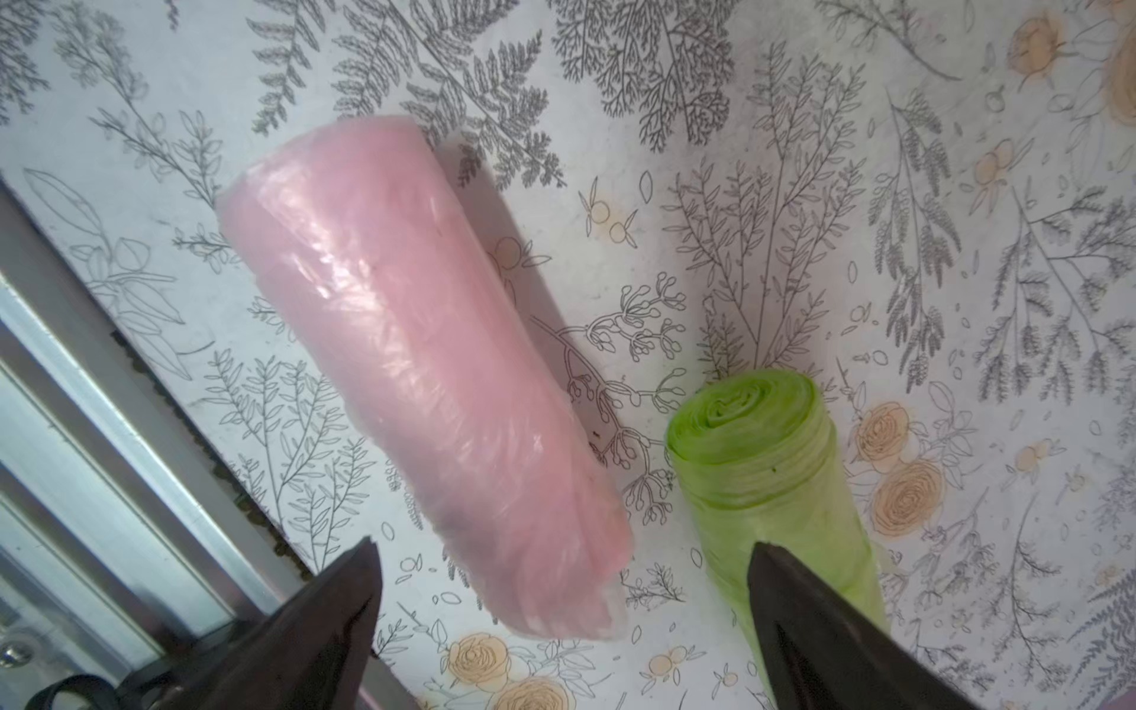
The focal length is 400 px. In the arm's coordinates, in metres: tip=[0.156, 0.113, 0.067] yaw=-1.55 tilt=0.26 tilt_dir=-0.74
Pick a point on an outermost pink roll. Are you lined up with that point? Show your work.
Outermost pink roll: pixel (345, 225)
Spot straight below the gripper: (553, 530)
Gap right in the picture ≈ -0.045 m
Gap up in the picture ≈ 0.075 m
Picture right, in the arm's axes = (cos(yaw), sin(yaw)) = (cos(-1.55), sin(-1.55)) = (0.021, -1.000)
Picture up, in the arm's axes = (-sin(yaw), cos(yaw)) = (1.000, 0.021)
Move = gap right · picture right + gap up · picture up = -0.045 · (0.021, -1.000) + 0.075 · (1.000, 0.021) = (0.074, 0.047) m
New position = tip + move = (0.156, 0.113) + (0.074, 0.047) = (0.230, 0.160) m
Distance to move = √(0.074² + 0.047²) = 0.088 m
Lined up (within 0.02 m)? 0.088 ≥ 0.02, so no
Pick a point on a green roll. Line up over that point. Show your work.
Green roll: pixel (751, 435)
Spot straight below the gripper: (553, 530)
Gap right in the picture ≈ 0.065 m
Gap up in the picture ≈ 0.016 m
Picture right, in the arm's axes = (cos(yaw), sin(yaw)) = (cos(-1.55), sin(-1.55)) = (0.021, -1.000)
Picture up, in the arm's axes = (-sin(yaw), cos(yaw)) = (1.000, 0.021)
Move = gap right · picture right + gap up · picture up = 0.065 · (0.021, -1.000) + 0.016 · (1.000, 0.021) = (0.017, -0.065) m
New position = tip + move = (0.156, 0.113) + (0.017, -0.065) = (0.173, 0.048) m
Distance to move = √(0.017² + (-0.065)²) = 0.067 m
Lined up before the move (within 0.02 m)? 0.067 ≥ 0.02, so no
